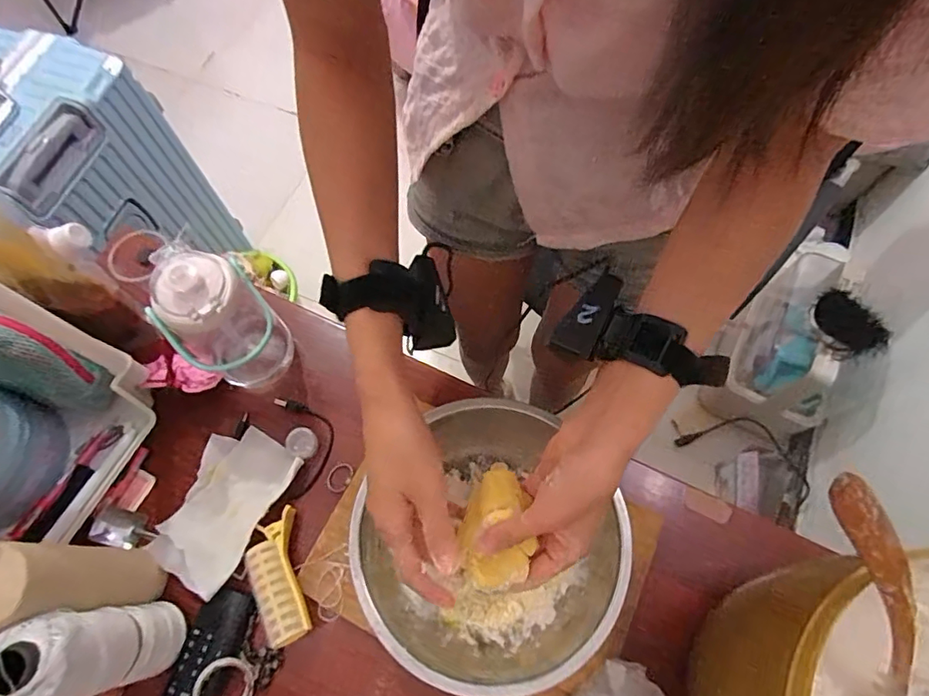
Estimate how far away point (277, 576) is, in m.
0.451
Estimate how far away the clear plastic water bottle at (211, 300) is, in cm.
49.0
